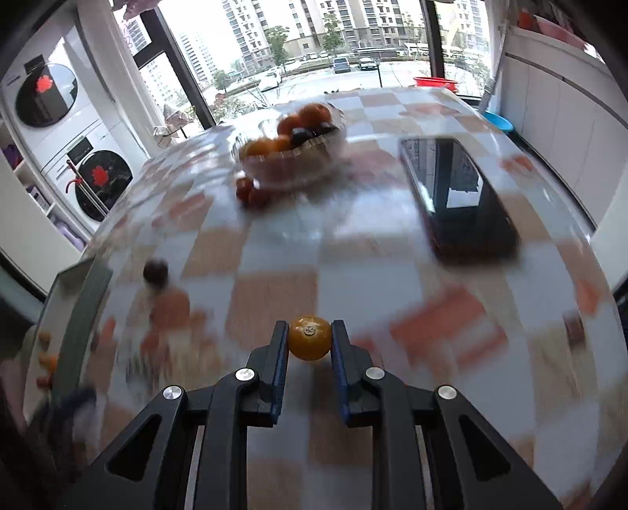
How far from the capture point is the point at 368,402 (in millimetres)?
66

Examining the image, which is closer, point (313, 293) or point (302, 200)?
point (313, 293)

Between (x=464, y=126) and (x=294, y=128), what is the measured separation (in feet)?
0.754

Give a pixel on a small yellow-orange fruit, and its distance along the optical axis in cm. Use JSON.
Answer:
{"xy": [310, 338], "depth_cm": 10.9}

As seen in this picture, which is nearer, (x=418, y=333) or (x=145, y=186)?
(x=418, y=333)

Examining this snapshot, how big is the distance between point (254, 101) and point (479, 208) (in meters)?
2.808

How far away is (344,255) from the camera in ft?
0.550

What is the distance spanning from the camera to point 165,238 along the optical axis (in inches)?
9.82

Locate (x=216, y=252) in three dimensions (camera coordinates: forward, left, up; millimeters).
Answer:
(207, 83, 14)

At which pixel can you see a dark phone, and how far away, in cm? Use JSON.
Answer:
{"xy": [457, 196], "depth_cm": 16.1}

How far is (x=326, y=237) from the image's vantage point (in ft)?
0.596

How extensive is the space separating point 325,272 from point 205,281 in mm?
100

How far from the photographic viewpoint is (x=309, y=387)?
0.399 ft

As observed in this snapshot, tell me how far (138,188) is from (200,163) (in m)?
0.204

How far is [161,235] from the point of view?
25.7 cm

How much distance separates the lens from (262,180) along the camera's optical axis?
0.225 metres

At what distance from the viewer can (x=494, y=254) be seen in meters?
0.133

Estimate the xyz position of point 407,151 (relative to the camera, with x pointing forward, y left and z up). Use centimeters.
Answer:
(21.0, -10.1, 11.8)

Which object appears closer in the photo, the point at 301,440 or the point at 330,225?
the point at 301,440
